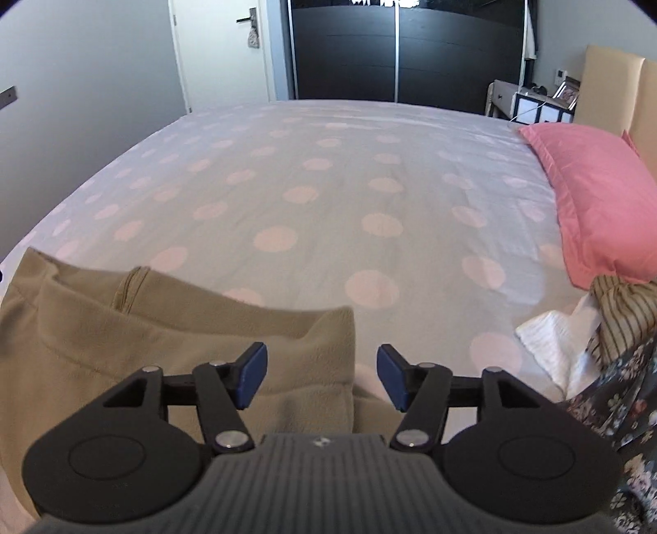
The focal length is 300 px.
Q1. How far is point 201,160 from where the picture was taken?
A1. around 76.8 cm

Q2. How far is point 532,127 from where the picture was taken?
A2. around 76.0 cm

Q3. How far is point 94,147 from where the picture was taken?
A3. around 140.4 cm

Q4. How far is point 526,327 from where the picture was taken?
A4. around 32.9 cm

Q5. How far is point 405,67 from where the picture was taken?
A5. around 166.1 cm

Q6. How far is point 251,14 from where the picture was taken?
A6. around 154.8 cm

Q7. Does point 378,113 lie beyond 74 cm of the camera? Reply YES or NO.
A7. YES

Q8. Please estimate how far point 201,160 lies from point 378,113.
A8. around 63.8 cm

